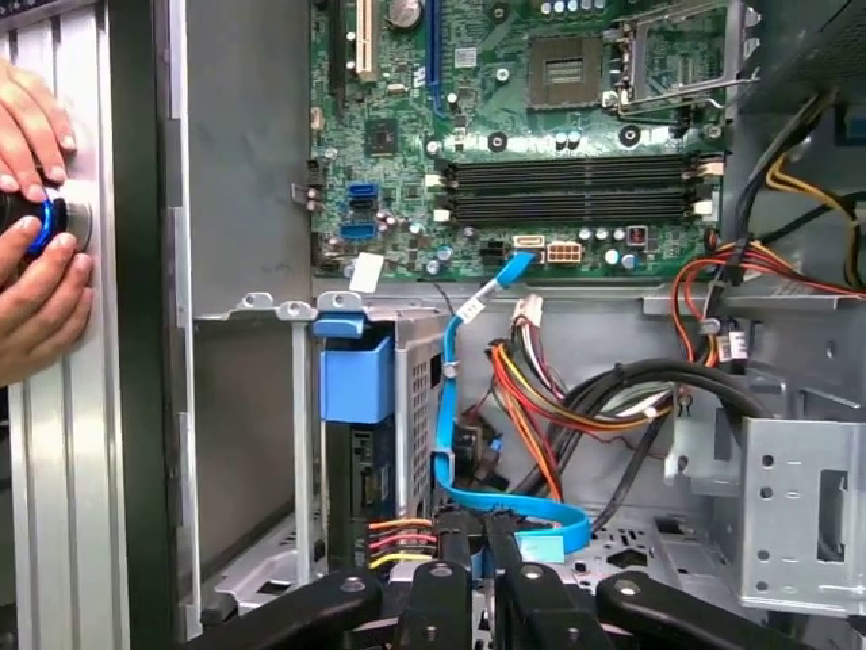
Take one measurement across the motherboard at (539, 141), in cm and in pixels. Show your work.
Physical size ≈ 24.8 cm
Endpoints: (311, 141), (724, 141)
Apparent size = 724 - 311 = 413 px
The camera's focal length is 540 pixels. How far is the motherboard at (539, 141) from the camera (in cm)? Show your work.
Distance = focal length * physical size / apparent size = 540 * 24.8 / 413 = 32.4 cm
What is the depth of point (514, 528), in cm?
14.7
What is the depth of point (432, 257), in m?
0.337
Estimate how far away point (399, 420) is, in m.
0.208
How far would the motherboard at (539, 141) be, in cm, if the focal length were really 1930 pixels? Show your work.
Distance = focal length * physical size / apparent size = 1930 * 24.8 / 413 = 115.9 cm
